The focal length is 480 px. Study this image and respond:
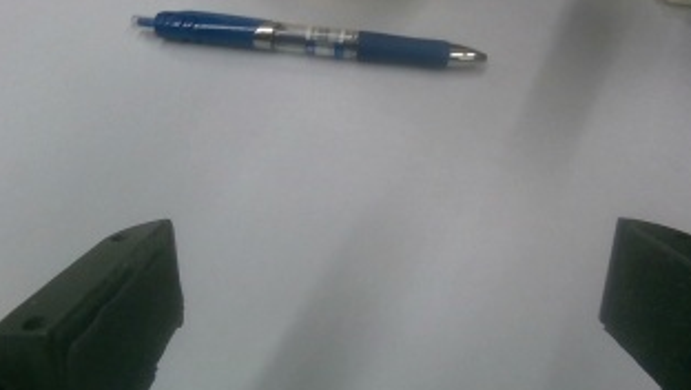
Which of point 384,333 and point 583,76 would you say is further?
point 583,76

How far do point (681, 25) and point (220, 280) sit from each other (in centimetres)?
23.3

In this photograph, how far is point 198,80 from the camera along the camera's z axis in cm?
20.2

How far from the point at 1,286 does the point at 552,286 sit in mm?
191

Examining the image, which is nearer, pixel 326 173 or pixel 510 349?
pixel 510 349

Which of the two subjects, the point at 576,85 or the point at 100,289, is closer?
the point at 100,289

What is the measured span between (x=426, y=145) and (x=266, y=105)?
0.218ft

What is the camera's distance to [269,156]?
0.615ft

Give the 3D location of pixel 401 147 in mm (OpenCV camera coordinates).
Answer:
(22, -19, 191)

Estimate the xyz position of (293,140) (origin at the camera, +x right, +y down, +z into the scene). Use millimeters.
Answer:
(-20, -21, 191)

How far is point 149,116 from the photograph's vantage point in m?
0.194

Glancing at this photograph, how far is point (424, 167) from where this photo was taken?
0.187m

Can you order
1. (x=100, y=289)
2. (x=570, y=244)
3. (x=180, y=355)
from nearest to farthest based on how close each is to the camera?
(x=100, y=289), (x=180, y=355), (x=570, y=244)

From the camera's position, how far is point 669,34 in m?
0.221

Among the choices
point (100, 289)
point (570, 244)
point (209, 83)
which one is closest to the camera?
point (100, 289)

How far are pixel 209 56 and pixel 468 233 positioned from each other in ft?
0.428

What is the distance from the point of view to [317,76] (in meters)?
0.205

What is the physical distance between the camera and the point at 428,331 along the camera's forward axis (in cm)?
16.0

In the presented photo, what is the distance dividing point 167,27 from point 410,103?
0.351ft

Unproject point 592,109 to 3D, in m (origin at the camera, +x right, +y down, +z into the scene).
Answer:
(0.103, -0.036, 0.202)

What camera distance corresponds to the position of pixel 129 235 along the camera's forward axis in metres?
0.084

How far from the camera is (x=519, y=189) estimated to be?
18.4 cm

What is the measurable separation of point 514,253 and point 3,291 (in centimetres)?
17.9
